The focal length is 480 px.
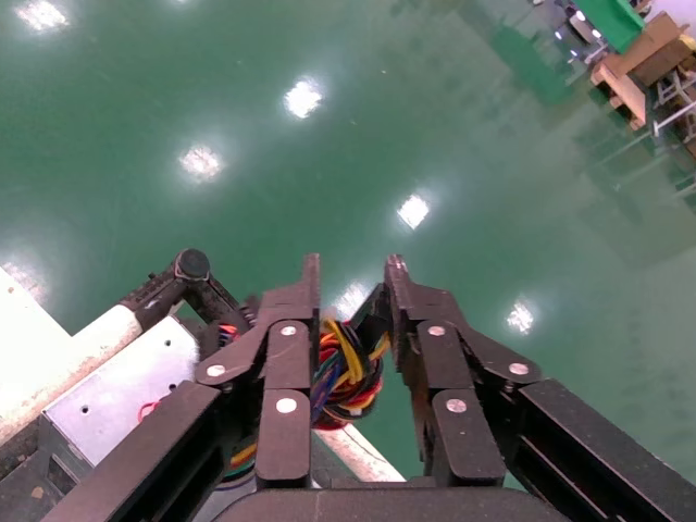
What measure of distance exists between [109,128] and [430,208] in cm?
151.0

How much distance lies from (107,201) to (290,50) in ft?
4.356

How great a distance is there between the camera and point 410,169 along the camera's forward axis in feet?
8.183

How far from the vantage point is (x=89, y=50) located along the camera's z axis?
5.317 ft

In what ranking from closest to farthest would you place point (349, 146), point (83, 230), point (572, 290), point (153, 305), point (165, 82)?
point (153, 305) → point (83, 230) → point (165, 82) → point (349, 146) → point (572, 290)

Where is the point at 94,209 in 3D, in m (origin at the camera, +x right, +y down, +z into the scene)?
(-0.769, -0.156, 1.391)

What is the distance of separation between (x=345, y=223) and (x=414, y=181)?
24.62 inches

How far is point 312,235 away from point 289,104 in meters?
0.672

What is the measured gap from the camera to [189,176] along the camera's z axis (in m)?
1.647

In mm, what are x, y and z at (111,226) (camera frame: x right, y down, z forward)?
(-718, -104, 1399)

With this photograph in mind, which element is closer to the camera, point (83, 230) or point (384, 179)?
point (83, 230)

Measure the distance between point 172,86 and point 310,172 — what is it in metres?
0.638

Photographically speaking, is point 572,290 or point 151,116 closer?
point 151,116

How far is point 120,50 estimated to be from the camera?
5.588 feet

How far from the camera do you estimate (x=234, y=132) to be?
1869 mm

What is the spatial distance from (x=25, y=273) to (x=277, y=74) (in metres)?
1.434

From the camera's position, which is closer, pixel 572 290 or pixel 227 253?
pixel 227 253

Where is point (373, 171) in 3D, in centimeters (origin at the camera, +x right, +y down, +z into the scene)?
(11.9, -42.9, 229.0)

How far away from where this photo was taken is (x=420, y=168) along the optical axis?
8.336ft

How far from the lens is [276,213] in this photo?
181.8 centimetres

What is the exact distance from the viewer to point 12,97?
54.45 inches

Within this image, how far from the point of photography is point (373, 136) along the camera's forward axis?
242.0 centimetres

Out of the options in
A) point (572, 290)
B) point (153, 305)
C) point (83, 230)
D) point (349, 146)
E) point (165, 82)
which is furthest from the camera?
point (572, 290)
